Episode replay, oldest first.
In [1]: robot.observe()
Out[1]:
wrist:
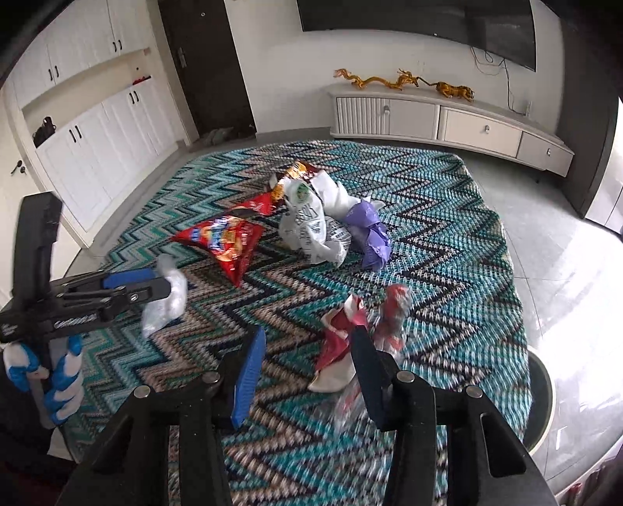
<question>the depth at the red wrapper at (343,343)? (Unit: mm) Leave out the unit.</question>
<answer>147</answer>
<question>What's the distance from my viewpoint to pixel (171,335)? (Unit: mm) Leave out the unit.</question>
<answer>201</answer>
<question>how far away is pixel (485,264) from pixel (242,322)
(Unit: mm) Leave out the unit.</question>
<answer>241</answer>
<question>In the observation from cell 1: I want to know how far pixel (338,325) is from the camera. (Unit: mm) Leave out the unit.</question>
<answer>157</answer>
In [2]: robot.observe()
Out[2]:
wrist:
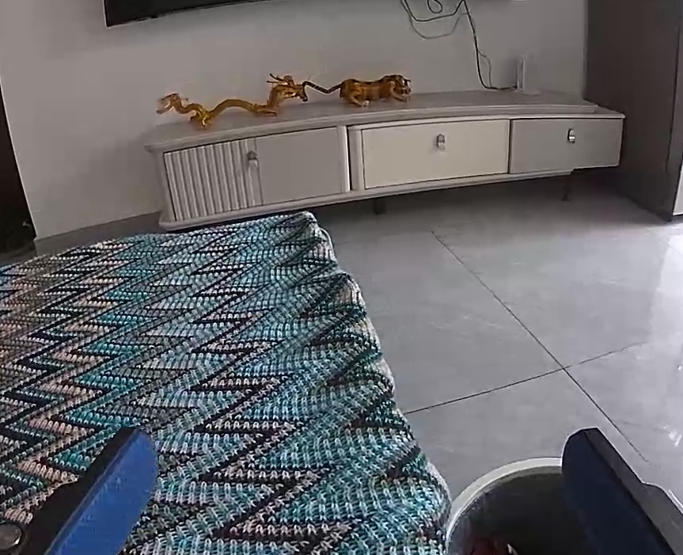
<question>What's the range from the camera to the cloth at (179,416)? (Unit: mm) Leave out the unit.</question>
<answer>294</answer>
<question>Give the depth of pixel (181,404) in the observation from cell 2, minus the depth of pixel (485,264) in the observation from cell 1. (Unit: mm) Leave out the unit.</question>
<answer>113</answer>
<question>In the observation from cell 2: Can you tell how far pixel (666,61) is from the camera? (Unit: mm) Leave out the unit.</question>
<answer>1429</answer>
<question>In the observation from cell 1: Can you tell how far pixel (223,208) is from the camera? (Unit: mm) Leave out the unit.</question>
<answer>313</answer>
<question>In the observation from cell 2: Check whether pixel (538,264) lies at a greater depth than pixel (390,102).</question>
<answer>Nope.</answer>
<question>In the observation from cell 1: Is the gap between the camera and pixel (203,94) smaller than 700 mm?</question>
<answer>Nope.</answer>
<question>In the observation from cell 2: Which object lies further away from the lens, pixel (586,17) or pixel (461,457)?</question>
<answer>pixel (586,17)</answer>
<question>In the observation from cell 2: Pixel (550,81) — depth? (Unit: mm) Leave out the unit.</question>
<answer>1907</answer>
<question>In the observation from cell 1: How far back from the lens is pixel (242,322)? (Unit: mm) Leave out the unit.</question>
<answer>201</answer>
